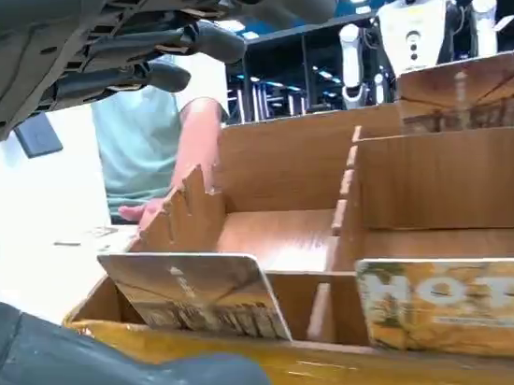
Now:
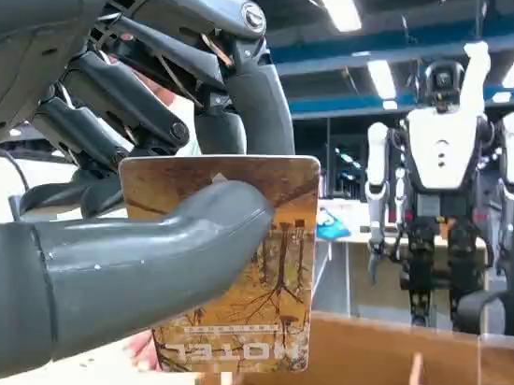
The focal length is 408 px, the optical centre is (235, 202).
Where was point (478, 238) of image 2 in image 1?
hidden
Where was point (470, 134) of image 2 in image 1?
[440, 21]
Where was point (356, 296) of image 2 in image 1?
hidden
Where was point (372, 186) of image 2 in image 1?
[349, 89]
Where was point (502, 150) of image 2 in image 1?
[473, 34]
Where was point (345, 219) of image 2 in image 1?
hidden
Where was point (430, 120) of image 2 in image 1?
[399, 12]
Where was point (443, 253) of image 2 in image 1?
hidden
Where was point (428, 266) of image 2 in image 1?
hidden
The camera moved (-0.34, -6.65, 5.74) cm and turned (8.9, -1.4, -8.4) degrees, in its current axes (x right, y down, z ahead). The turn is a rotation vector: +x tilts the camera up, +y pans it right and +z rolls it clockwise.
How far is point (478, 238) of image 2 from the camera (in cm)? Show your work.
Match in image 1: hidden, so can't triangulate
Estimated depth ≈ 176.0 cm
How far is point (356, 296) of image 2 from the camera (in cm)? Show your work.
Match in image 1: hidden, so can't triangulate
Estimated depth ≈ 260.1 cm
